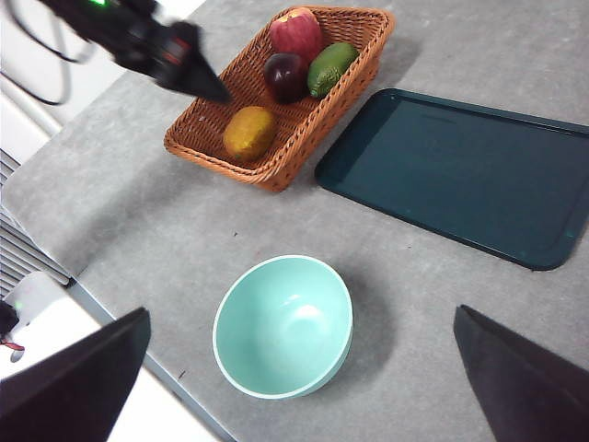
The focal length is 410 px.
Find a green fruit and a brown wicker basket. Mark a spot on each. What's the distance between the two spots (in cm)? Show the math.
Green fruit: at (329, 64), depth ≈ 49.9 cm
Brown wicker basket: at (195, 135), depth ≈ 54.0 cm
Offset across the image ≈ 18.8 cm
Depth offset = 54.0 − 49.9 = 4.1 cm
Straight-line distance = √(offset across the image² + depth offset²) = √(18.8² + 4.1²) = 19.2 cm
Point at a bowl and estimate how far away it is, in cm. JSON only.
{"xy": [282, 319], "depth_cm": 38.8}
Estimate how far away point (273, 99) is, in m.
0.565
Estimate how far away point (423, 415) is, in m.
0.315
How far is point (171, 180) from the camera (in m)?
0.567
